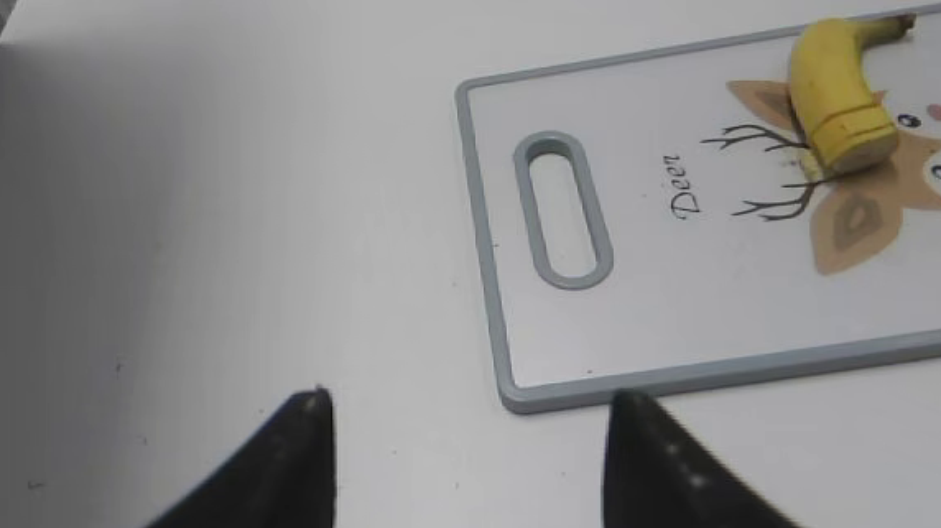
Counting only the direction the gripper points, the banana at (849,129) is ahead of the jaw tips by 11.5 inches.
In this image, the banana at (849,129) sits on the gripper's right.
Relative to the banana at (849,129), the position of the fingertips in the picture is lower.
